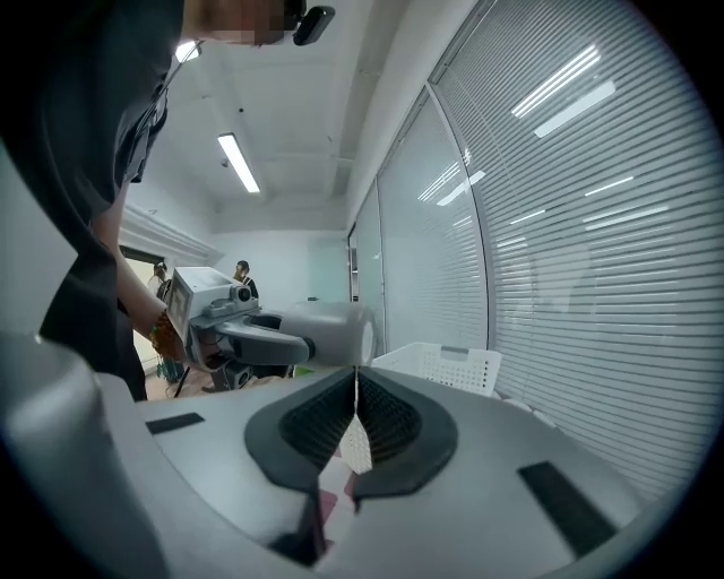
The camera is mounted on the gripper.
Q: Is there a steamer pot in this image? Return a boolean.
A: false
Q: Find the basket. Give the pixel, then the depth in meters.
A: (439, 366), 0.470m
